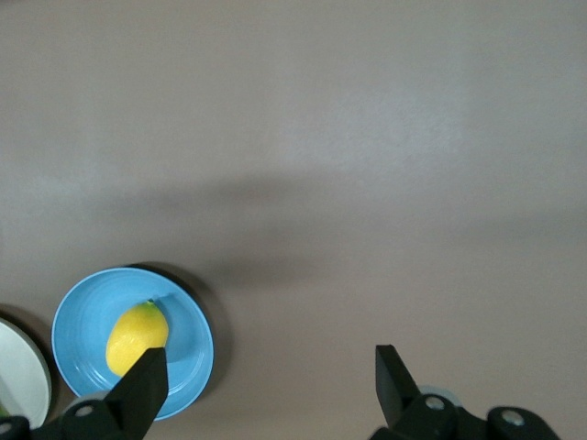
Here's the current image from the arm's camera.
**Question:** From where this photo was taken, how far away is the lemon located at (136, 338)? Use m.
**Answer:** 0.383 metres

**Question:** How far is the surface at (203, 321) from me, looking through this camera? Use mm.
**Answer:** 411 millimetres

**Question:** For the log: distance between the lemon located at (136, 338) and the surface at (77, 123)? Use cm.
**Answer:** 25.6 centimetres

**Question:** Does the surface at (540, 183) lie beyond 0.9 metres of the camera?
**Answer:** nope

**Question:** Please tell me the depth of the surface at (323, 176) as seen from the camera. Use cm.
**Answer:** 40.2 centimetres

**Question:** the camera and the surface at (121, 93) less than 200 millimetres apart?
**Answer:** nope

